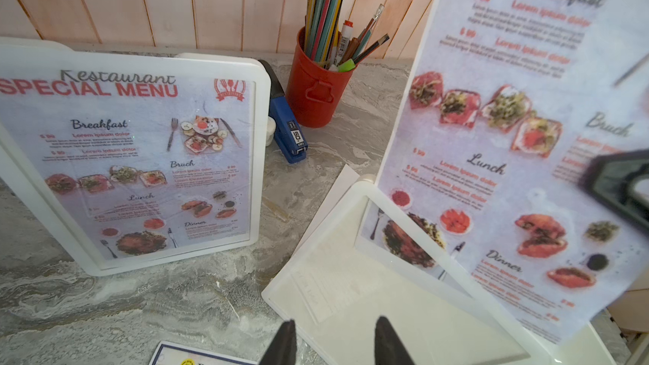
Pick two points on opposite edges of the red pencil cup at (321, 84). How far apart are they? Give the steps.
Physical size ≈ 8.1 cm
Edge pixels: (291, 70), (341, 94)
Size in the image = √((341 - 291)² + (94 - 70)²) = 55 px
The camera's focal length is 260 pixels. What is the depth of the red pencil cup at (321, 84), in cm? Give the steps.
Depth = focal length · physical size / size in the image = 260 · 8.1 / 55 = 38.3 cm
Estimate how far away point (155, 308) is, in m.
0.266
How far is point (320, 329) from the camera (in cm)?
25.6
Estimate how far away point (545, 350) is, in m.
0.161
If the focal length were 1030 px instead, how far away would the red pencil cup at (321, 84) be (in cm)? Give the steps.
Depth = focal length · physical size / size in the image = 1030 · 8.1 / 55 = 151.7 cm
